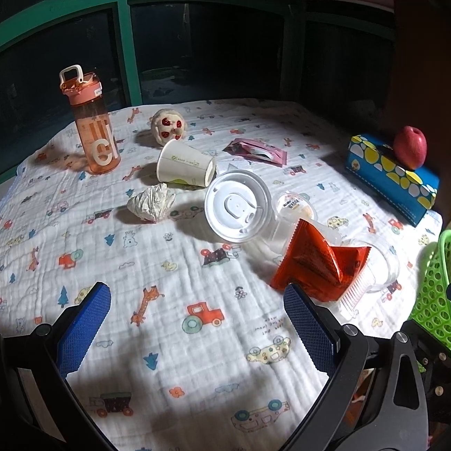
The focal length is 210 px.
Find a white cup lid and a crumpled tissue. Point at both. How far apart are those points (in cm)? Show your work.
White cup lid: pixel (238, 206), depth ≈ 28.2 cm
Crumpled tissue: pixel (151, 205), depth ≈ 28.0 cm
Difference across the image ≈ 11.6 cm
Depth difference = 28.2 - 28.0 = 0.2 cm
Straight-line distance = sqrt(difference across the image^2 + depth difference^2) = sqrt(11.6^2 + 0.2^2) = 11.6 cm
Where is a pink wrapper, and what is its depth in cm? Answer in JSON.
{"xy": [257, 151], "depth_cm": 39.7}
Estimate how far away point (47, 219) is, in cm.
33.1
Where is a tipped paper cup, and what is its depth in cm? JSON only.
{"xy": [186, 167], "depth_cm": 33.0}
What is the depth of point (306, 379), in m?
0.149
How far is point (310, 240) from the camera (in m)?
0.199
